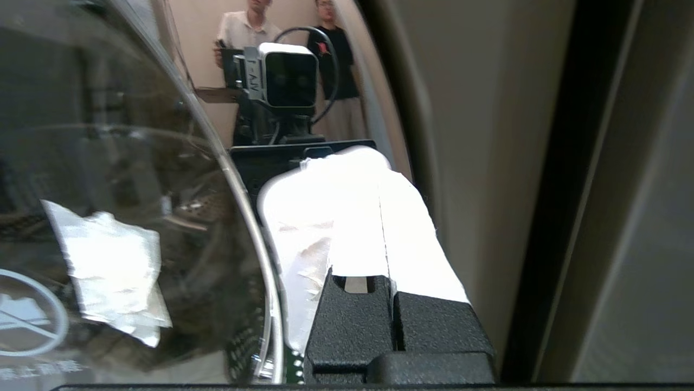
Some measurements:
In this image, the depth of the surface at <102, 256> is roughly 15 centimeters.
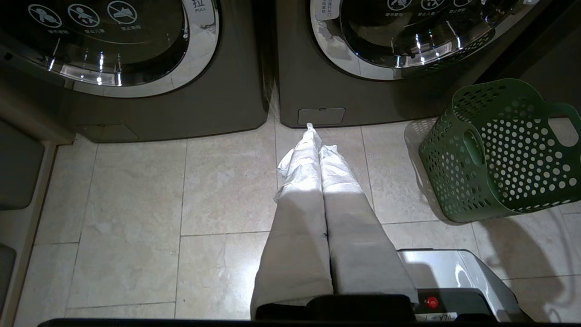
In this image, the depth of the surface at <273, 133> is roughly 116 centimeters.
